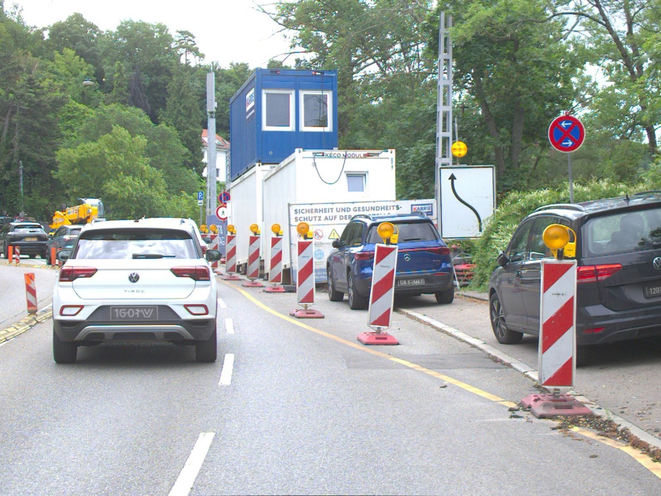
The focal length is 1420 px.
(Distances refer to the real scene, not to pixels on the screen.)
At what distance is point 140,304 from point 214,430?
153 inches

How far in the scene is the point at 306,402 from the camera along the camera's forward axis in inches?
486

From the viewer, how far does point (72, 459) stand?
924cm

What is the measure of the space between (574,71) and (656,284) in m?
26.9

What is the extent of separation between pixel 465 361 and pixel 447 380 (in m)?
1.66

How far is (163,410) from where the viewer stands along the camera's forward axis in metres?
11.6

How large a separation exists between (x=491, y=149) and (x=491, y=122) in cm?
266

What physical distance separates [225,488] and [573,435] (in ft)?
10.3

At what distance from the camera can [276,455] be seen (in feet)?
31.2

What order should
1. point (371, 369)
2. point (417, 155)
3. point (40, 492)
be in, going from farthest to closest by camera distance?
point (417, 155), point (371, 369), point (40, 492)

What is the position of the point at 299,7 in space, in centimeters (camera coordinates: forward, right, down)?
(4406, -97, -744)

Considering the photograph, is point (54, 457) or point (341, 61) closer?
point (54, 457)

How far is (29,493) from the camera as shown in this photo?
8.14 metres

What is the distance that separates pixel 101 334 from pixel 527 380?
4.29 meters

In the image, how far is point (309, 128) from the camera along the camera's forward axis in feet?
137

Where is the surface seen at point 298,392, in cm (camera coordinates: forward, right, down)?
(1309, -30, 133)

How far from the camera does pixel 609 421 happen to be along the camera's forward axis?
1099 cm

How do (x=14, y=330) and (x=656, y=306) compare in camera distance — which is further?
(x=14, y=330)

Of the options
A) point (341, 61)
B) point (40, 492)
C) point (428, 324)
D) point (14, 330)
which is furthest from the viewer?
point (341, 61)

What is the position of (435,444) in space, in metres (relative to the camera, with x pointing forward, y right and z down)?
(9.96, 0.73, 1.37)

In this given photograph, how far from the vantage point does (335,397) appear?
1259cm

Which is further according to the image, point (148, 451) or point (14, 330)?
point (14, 330)

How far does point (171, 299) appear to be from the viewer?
14.4 meters
